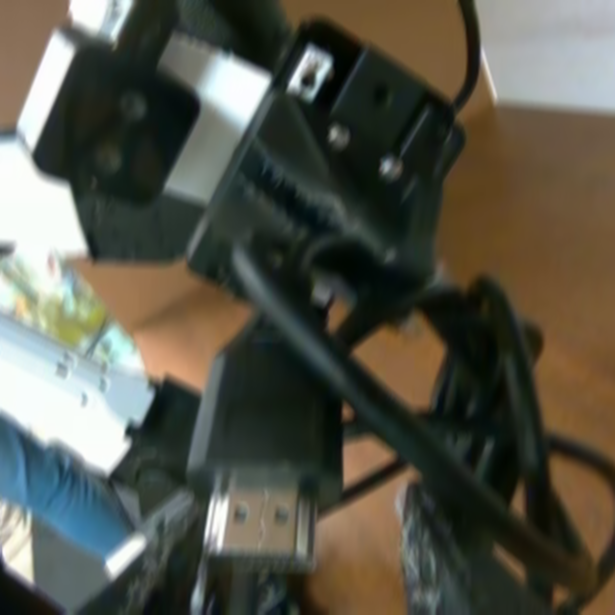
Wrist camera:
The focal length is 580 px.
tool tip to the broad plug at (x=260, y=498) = 0.4 in
